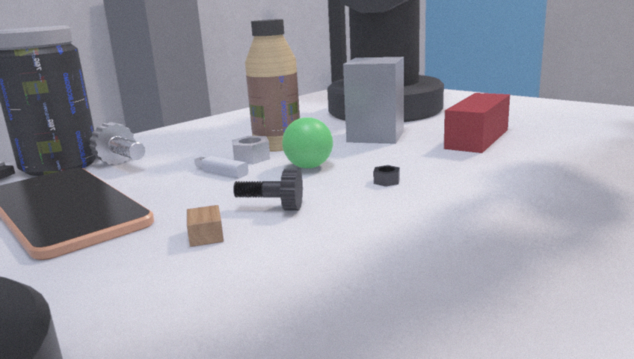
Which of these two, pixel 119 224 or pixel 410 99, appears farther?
pixel 410 99

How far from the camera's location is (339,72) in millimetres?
2854

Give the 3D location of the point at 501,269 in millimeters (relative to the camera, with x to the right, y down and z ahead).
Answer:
(95, 46, 270)

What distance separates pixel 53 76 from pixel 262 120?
0.180 metres

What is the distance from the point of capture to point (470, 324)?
228 millimetres

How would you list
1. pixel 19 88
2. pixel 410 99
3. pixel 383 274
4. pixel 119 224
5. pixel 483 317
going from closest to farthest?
pixel 483 317 → pixel 383 274 → pixel 119 224 → pixel 19 88 → pixel 410 99

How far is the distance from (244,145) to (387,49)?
0.707ft

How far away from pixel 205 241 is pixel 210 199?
3.07 inches

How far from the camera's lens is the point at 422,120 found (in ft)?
1.924

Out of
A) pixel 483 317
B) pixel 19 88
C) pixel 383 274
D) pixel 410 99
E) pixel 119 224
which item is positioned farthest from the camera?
pixel 410 99

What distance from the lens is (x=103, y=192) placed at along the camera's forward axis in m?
0.391

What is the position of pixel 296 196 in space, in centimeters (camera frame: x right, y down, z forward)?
(-1.4, 1.1, 34.8)

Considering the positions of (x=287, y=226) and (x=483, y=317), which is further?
(x=287, y=226)

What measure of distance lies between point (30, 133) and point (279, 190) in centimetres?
24.3

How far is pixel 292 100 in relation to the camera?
492mm

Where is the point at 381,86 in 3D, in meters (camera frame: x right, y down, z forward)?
(0.060, -0.086, 0.487)

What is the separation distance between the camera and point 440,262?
11.04 inches

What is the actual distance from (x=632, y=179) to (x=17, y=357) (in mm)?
392

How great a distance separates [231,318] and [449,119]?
0.296m

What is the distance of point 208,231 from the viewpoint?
1.029ft

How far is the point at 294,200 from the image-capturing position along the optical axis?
345 mm

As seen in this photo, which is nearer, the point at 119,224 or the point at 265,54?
the point at 119,224

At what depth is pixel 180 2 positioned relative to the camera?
2.716 m
